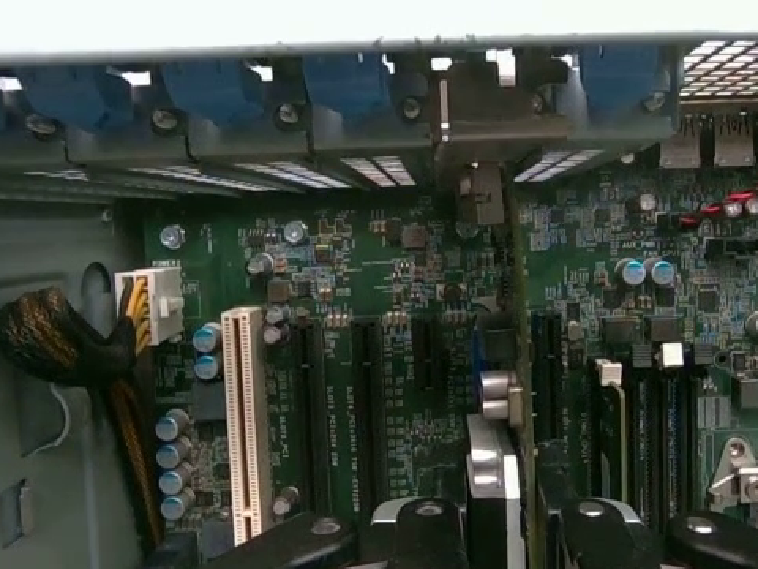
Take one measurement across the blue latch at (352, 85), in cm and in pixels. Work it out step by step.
True size ≈ 1.2 cm
Opposite edges: (307, 87), (389, 85)
Size in pixels = √((389 − 307)² + (87 − 85)²) = 82 px
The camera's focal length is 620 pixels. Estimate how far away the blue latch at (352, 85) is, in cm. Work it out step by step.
Distance from the camera = focal length × true size / size in pixels = 620 × 1.2 / 82 = 9.1 cm
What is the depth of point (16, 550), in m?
0.156
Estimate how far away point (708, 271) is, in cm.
21.7
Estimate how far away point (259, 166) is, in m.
0.124
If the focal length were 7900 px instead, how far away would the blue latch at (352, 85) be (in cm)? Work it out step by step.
Distance from the camera = focal length × true size / size in pixels = 7900 × 1.2 / 82 = 115.6 cm
